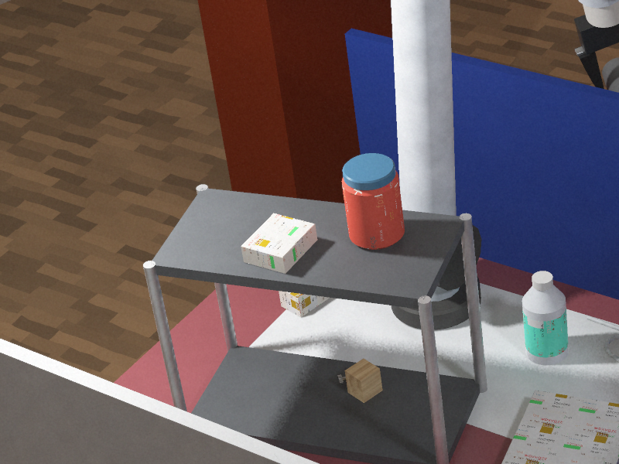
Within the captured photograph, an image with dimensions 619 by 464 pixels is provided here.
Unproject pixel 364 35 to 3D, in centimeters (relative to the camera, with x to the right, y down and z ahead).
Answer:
(9.3, -33.0, 317.5)

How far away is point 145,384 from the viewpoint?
2.873 m

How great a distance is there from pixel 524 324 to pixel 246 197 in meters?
0.453

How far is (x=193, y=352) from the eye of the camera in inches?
115.06

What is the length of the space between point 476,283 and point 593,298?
0.331m

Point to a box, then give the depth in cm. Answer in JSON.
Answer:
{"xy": [279, 243], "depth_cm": 254.4}

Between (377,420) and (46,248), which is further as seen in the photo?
(46,248)

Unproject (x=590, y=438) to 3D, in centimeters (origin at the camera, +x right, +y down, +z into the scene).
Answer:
(38.7, 28.5, 260.9)

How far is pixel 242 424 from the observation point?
274.4cm

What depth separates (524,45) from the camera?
484.3 centimetres

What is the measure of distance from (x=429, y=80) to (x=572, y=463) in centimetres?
57.2

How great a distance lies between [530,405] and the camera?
8.791ft

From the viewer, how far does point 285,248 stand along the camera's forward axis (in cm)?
253.2

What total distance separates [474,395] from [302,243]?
1.244 ft

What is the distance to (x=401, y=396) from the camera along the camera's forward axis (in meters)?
2.751

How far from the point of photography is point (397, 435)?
2685 millimetres

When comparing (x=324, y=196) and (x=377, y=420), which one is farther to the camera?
(x=324, y=196)

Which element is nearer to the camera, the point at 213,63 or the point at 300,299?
the point at 300,299

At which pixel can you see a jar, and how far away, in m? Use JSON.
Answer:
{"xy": [373, 201], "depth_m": 2.499}
